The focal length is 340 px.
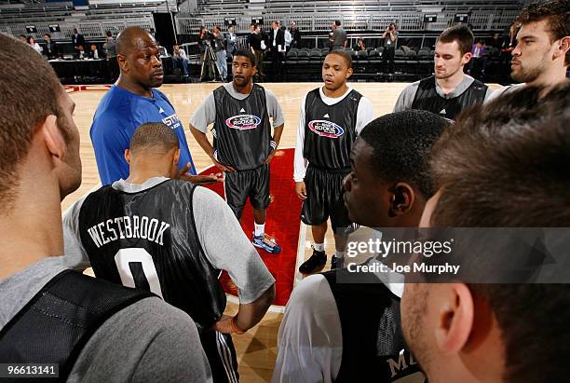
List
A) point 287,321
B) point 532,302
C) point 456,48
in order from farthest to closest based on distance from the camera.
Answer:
point 456,48
point 287,321
point 532,302

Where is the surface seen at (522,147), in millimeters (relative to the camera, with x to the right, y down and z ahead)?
(339, -62, 490)

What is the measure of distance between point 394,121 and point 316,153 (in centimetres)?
185

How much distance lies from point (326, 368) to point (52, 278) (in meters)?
0.85

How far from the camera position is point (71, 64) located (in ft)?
44.6

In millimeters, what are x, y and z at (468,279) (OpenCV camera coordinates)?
(275, 131, 515)

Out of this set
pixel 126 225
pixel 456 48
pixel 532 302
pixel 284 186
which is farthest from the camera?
pixel 284 186

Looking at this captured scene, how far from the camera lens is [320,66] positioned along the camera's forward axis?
13.0 meters

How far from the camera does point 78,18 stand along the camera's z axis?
58.2 ft

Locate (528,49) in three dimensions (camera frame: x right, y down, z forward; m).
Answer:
(1.81, -1.05, 2.55)

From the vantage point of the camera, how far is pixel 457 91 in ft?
9.61

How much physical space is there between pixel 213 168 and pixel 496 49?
453 inches

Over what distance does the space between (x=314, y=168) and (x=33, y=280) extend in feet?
8.80

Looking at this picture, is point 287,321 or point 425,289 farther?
point 287,321

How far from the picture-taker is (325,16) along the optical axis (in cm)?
1557

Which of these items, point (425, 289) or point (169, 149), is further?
point (169, 149)

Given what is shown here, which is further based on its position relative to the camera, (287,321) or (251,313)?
(251,313)

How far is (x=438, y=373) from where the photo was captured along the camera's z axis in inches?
23.4

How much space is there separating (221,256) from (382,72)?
12.7 metres

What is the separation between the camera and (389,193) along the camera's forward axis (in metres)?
1.17

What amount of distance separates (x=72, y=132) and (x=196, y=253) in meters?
0.78

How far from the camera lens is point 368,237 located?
357cm

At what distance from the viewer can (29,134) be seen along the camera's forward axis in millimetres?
704
